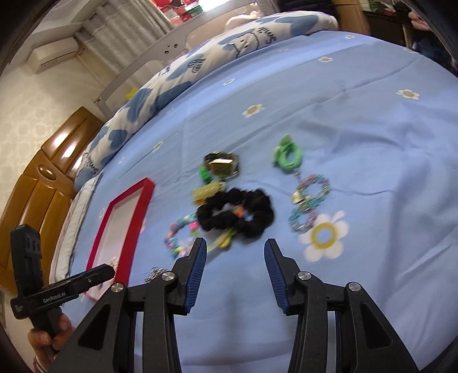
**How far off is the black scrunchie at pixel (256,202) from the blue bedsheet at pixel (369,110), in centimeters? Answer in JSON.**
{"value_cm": 23.0}

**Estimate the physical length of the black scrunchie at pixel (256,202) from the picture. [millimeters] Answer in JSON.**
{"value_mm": 92}

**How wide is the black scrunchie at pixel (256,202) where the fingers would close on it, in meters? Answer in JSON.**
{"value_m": 0.049}

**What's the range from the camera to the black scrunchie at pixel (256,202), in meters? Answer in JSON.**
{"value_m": 0.183}

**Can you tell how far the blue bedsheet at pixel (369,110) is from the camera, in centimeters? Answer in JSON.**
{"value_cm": 18.4}

